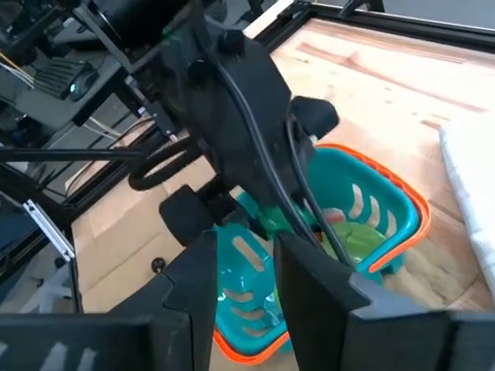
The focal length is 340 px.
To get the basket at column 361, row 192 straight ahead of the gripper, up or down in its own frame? down
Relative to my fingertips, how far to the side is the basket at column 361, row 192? 15.6 centimetres to the right
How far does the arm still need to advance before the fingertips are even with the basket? 26.9 centimetres
